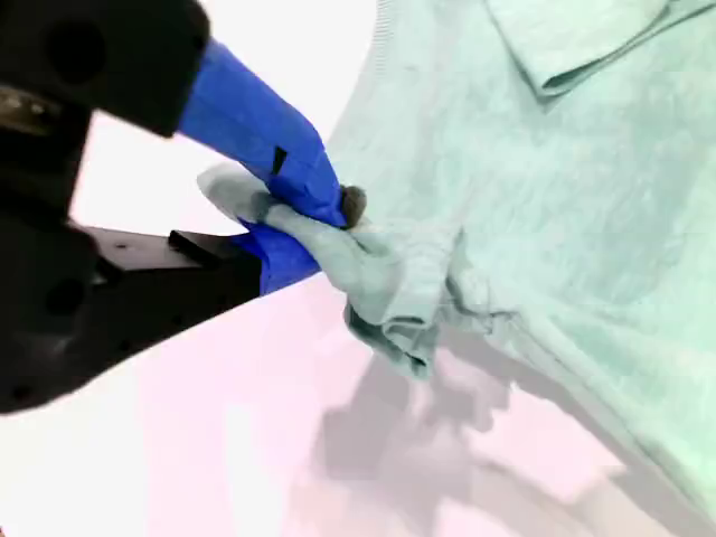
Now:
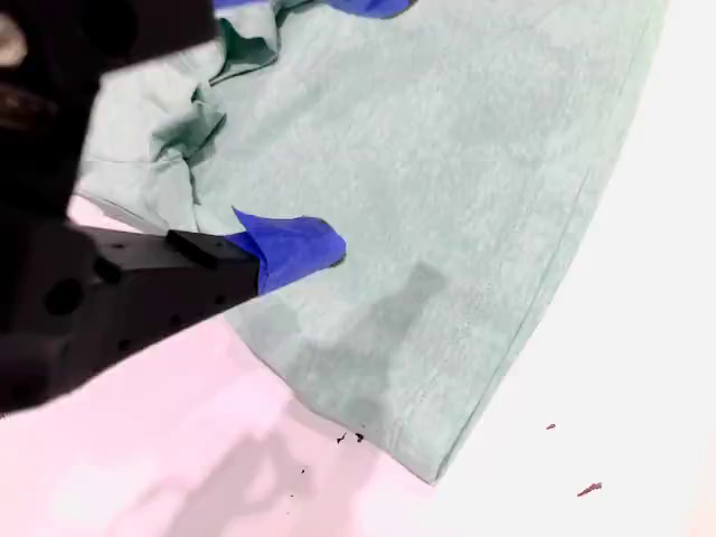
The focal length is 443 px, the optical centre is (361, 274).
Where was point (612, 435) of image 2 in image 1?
out of view
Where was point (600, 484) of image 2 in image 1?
out of view
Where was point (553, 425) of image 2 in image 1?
out of view
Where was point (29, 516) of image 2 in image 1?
out of view
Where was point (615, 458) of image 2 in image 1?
out of view
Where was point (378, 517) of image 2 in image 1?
out of view
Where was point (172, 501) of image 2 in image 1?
out of view
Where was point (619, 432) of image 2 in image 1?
out of view
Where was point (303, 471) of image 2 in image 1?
out of view
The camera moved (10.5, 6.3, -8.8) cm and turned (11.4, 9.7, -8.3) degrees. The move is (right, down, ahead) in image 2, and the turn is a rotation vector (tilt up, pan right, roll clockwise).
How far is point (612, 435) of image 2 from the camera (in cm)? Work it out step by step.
In image 1: out of view, so can't triangulate
Depth by eye ≈ 10.9 cm
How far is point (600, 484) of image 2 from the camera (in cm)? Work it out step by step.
In image 1: out of view, so can't triangulate
Depth by eye ≈ 10.7 cm
